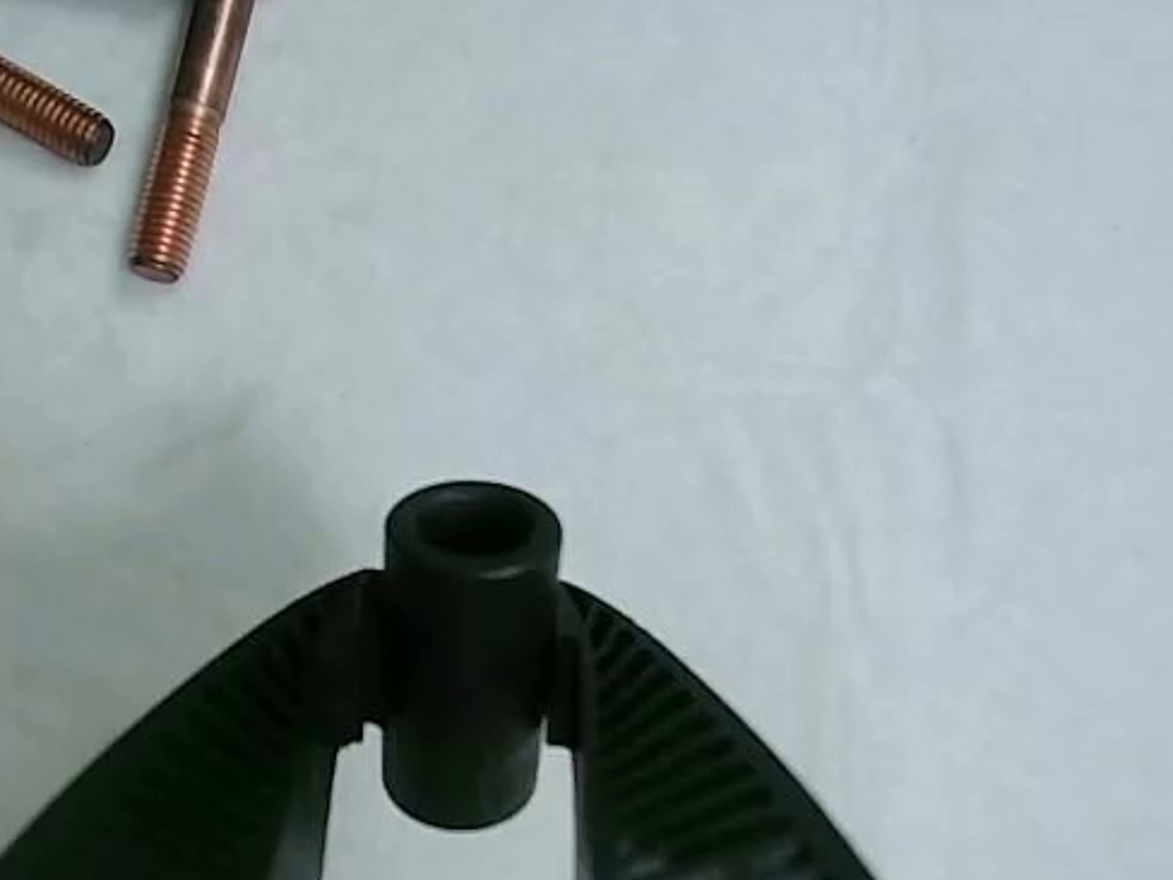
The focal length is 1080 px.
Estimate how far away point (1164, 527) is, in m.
0.19
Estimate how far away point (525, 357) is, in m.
0.19
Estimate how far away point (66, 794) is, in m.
0.10
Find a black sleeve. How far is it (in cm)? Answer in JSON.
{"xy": [472, 647], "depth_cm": 12.0}
